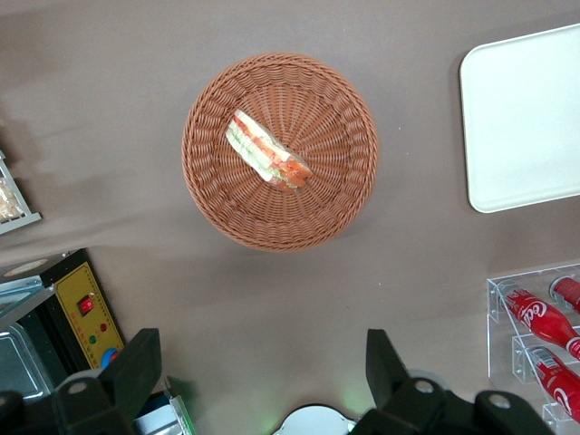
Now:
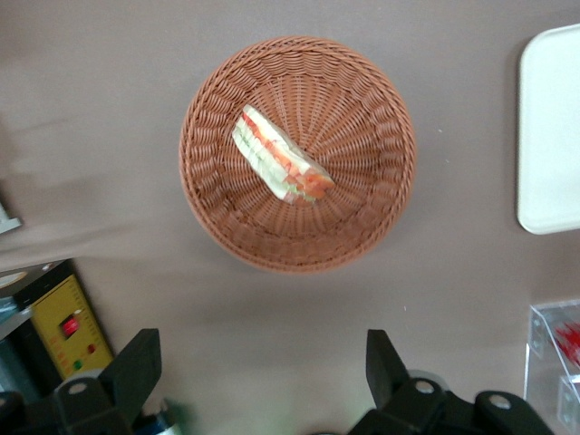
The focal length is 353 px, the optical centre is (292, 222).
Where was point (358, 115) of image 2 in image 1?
[330, 116]
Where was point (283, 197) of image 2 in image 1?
[268, 179]
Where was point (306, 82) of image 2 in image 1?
[286, 90]
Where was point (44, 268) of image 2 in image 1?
[63, 255]
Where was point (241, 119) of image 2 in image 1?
[233, 121]
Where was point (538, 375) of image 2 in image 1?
[498, 340]
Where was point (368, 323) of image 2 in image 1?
[348, 299]
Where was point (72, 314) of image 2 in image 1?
[87, 295]
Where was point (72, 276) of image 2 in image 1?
[86, 263]
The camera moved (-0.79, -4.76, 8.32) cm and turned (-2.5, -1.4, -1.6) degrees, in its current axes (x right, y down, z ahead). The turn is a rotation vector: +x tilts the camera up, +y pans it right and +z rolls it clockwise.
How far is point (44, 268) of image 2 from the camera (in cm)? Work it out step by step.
Same point in image 1: (63, 255)
Lens distortion: small
Without the rotation = (63, 255) rotated by (2.5, 1.4, 1.6) degrees = (75, 233)
Disparity in y = 233 - 268 = -35 px
Pixels from centre = 233 - 222 = 11 px
Depth = (focal length * move down - pixels from centre * move ahead) / disparity = (353 * (-4.76) - 11 * 8.32) / (-35) = (-1680.28 - 91.52) / (-35) = -1771.8 / (-35) = 50.6 cm
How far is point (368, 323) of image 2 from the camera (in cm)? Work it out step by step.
Same point in image 1: (348, 299)
Lens distortion: small
Without the rotation = (348, 299) rotated by (2.5, 1.4, 1.6) degrees = (354, 285)
Disparity in y = 285 - 323 = -38 px
Pixels from centre = 285 - 222 = 63 px
Depth = (focal length * move down - pixels from centre * move ahead) / disparity = (353 * (-4.76) - 63 * 8.32) / (-38) = (-1680.28 - 524.16) / (-38) = -2204.44 / (-38) = 58.0 cm
